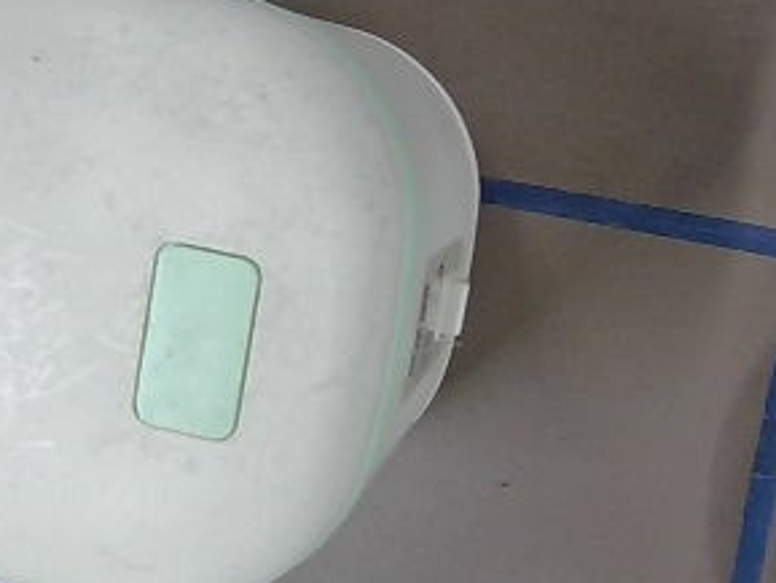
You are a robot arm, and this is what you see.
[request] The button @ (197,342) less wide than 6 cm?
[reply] Yes.
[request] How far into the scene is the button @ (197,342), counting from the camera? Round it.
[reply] 30 cm.
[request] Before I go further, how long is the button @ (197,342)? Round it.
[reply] 5 cm.
